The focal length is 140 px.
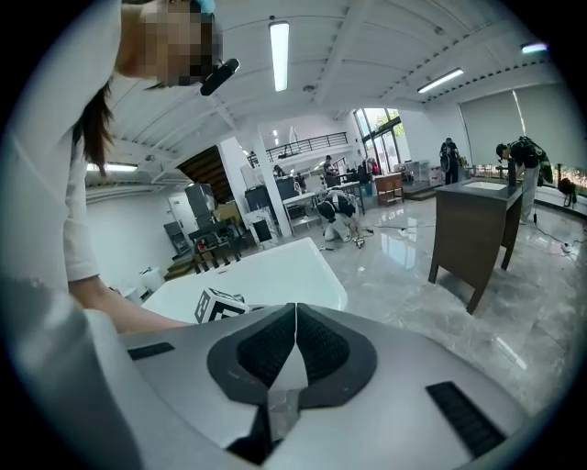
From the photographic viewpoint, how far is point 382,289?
1.025m

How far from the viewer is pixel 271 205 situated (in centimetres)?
332.2

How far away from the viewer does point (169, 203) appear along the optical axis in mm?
3575

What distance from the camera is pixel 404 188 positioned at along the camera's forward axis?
3543 mm

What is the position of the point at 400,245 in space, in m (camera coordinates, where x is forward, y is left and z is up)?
(1.490, -1.304, -0.118)

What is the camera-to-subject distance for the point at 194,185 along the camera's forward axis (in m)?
2.952

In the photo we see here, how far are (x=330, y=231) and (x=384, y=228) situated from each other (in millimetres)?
926

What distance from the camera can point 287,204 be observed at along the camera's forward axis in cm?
296.1

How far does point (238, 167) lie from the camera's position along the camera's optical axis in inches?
147.57

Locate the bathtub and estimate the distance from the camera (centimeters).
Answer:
(260, 274), 92.3 centimeters

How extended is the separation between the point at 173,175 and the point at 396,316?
228.34 inches

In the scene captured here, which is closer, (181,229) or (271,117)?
(271,117)

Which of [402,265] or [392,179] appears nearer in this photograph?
[402,265]

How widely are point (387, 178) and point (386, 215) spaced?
101.6 cm

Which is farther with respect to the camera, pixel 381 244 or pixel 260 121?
pixel 260 121

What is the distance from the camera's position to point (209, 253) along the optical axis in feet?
10.602

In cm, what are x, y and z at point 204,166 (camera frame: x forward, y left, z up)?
(327.4, 260.7, 198.7)

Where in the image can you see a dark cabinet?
(476, 225)

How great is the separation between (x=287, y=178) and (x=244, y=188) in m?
1.486
